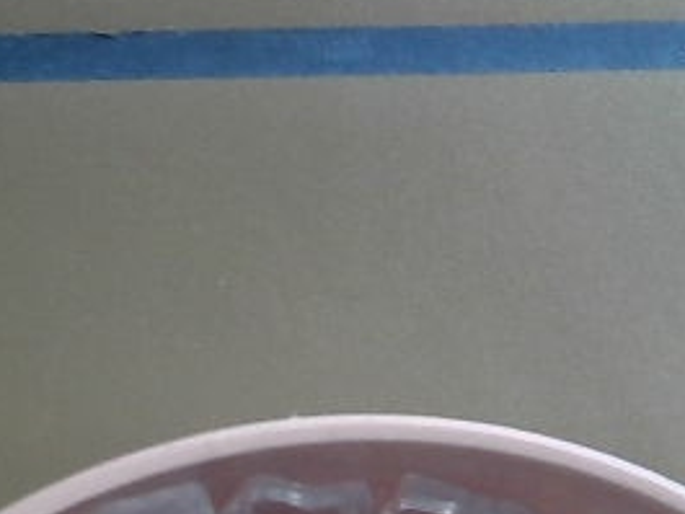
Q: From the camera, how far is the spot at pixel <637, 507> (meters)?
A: approx. 0.177 meters
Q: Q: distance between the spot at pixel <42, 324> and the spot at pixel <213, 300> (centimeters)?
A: approx. 3.7 centimeters
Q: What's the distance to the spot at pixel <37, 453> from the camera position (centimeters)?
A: approx. 24.7 centimeters
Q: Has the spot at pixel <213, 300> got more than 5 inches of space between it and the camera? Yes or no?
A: yes
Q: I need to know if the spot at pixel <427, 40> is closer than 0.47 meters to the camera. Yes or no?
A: yes
